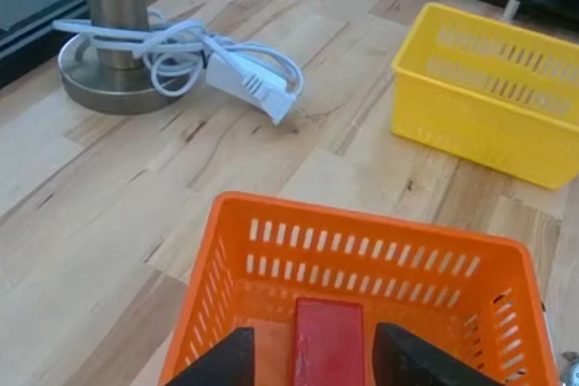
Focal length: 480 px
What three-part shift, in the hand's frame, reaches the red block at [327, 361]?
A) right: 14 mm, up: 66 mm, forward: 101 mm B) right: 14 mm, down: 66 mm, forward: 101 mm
B) right: 14 mm, down: 66 mm, forward: 101 mm
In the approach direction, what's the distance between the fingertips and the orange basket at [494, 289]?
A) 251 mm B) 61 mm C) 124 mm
C) 124 mm
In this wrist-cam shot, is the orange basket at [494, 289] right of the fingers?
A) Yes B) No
A) Yes
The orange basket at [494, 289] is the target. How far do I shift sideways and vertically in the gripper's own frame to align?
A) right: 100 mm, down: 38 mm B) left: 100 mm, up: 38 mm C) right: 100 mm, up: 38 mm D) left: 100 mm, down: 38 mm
A) right: 100 mm, down: 38 mm
